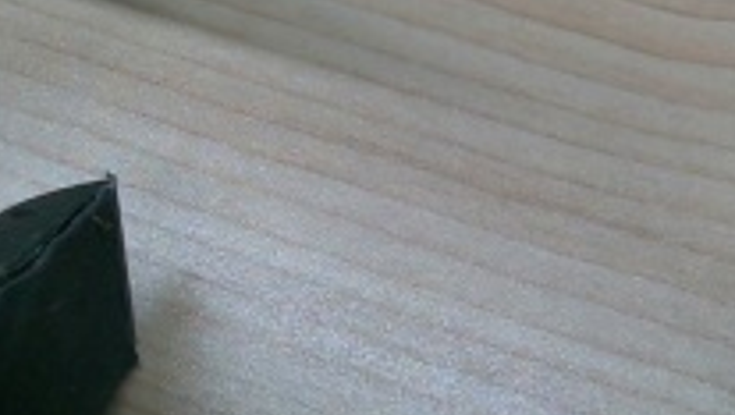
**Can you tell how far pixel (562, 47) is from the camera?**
It's roughly 11.4 cm from the lens.

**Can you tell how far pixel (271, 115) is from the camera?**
It's roughly 11.3 cm from the lens.

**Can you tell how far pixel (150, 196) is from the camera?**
It's roughly 11.0 cm from the lens.

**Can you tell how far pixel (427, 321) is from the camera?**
It's roughly 9.9 cm from the lens.

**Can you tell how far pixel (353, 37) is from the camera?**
It's roughly 11.7 cm from the lens.

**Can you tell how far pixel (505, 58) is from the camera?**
It's roughly 11.4 cm from the lens.

